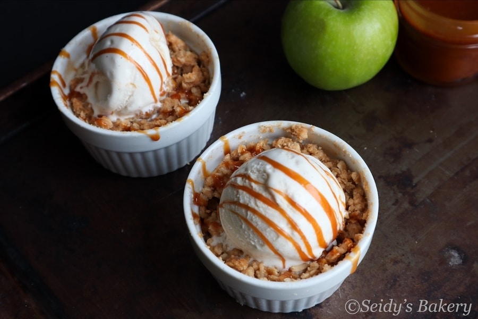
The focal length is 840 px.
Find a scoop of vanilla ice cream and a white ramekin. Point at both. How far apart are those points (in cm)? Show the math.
Scoop of vanilla ice cream: at (282, 208), depth ≈ 38.6 cm
White ramekin: at (264, 288), depth ≈ 38.7 cm
Difference across the image ≈ 3.8 cm
Depth difference = 38.7 − 38.6 = 0.1 cm
Total distance = √(difference across the image² + depth difference²) = √(3.8² + 0.1²) = 3.8 cm
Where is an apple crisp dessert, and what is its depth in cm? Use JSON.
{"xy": [258, 267], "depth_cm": 39.8}
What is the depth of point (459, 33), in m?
0.475
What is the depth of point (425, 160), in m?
0.479
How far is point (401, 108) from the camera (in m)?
0.501
